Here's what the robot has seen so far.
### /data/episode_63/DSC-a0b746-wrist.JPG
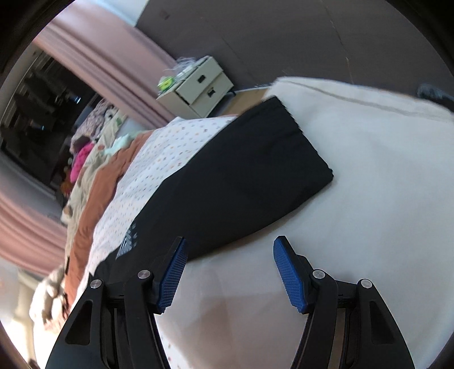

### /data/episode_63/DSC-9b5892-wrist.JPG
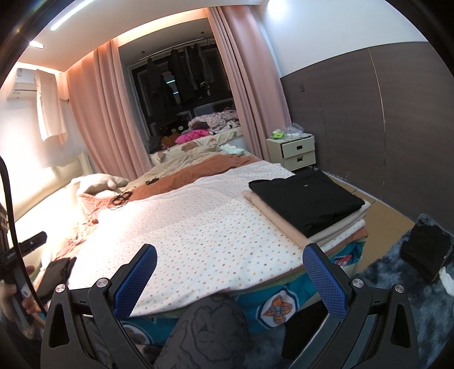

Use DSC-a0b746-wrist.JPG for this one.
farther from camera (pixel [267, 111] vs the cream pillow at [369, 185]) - Pixel [267, 111].
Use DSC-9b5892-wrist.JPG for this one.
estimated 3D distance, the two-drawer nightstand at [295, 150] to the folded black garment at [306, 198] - 130 cm.
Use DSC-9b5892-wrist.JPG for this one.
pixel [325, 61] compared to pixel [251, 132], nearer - Pixel [325, 61].
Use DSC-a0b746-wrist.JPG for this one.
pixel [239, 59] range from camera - 92 cm.
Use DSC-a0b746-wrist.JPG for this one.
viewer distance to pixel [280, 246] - 10 cm.
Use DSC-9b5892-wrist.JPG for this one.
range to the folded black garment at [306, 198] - 50 cm.
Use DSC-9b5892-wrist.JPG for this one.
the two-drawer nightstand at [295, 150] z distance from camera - 164 cm.
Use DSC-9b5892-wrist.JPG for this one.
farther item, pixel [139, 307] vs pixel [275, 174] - Pixel [275, 174].
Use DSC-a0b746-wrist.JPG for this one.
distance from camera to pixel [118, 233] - 40 cm.
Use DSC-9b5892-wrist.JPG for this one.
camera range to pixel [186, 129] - 241 cm.
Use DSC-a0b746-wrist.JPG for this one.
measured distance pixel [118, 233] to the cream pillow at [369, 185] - 52 cm.
